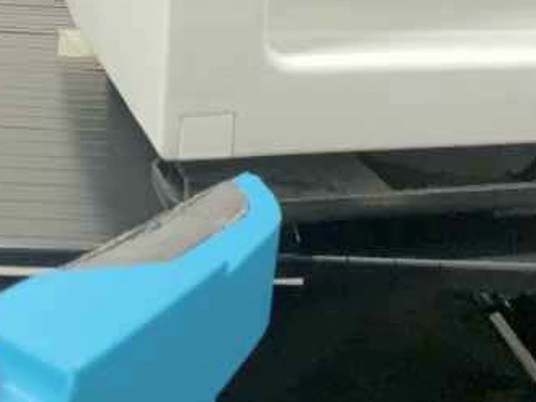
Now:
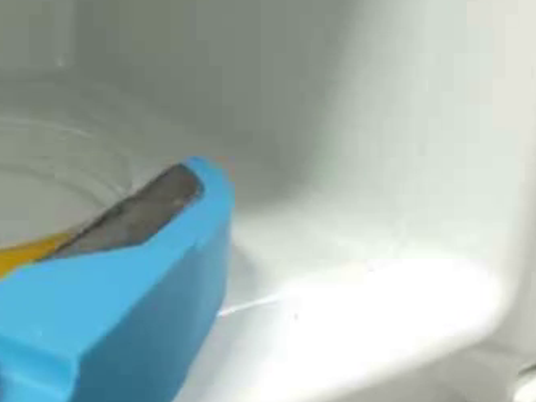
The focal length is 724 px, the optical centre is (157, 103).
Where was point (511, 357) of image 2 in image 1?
out of view
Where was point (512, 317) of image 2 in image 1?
out of view
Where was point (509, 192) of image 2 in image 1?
out of view
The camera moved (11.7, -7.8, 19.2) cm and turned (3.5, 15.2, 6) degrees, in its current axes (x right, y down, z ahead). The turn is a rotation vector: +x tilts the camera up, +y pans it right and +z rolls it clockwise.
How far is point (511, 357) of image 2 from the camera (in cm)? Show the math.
Match in image 1: out of view, so can't triangulate
Depth by eye ~ 17.6 cm
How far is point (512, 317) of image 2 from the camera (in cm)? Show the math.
Match in image 1: out of view, so can't triangulate
Depth by eye ~ 17.4 cm
